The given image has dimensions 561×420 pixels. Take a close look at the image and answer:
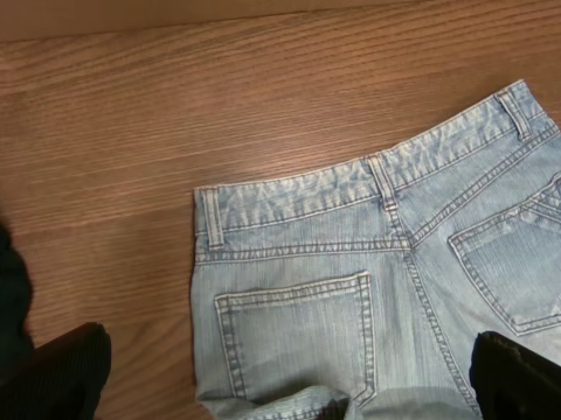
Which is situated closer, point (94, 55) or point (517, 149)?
point (94, 55)

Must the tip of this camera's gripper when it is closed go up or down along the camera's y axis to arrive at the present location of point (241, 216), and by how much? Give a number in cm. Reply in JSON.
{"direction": "up", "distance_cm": 2.8}

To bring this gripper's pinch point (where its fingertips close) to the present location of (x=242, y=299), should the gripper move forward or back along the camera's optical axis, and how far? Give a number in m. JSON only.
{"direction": "forward", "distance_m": 0.234}

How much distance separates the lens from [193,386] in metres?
0.318

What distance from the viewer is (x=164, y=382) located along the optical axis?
0.316 meters

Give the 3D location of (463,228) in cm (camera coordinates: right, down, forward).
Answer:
(17.6, 1.7, 35.8)

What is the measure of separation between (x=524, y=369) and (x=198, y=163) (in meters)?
0.300

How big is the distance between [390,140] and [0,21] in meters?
0.340

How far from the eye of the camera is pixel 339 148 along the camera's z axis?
1.159 ft

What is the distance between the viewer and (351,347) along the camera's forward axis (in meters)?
0.335

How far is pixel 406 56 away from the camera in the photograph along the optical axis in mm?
371

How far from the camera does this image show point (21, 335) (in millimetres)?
301

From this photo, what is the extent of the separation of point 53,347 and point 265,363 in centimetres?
27.1

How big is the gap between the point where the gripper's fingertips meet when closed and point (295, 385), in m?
0.260

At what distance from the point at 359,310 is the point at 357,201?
0.100m

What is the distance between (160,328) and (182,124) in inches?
6.97

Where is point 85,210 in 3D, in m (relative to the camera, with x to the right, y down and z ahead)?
(-0.163, 0.000, 0.324)

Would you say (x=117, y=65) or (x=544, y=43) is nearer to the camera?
(x=117, y=65)

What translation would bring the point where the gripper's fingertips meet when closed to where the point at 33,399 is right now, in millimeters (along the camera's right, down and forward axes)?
(-47, 0, -26)

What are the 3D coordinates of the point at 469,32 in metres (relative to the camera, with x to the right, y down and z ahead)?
(0.194, -0.183, 0.381)

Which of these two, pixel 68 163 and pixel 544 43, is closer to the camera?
pixel 68 163

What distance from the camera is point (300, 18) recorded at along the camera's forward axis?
0.363 meters

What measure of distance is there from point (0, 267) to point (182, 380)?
16.8 cm

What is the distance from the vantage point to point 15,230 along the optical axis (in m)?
0.316

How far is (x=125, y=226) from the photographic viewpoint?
32.6 cm
